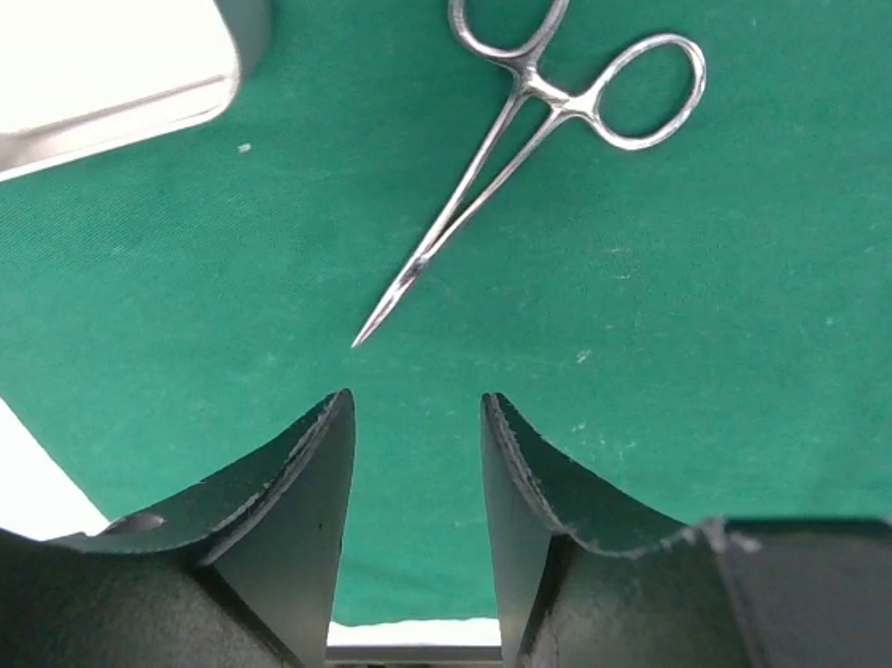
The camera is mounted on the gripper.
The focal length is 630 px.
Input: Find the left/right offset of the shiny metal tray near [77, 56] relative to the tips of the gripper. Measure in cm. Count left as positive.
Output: 8.3
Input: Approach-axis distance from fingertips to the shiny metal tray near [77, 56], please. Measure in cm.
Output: 6.1
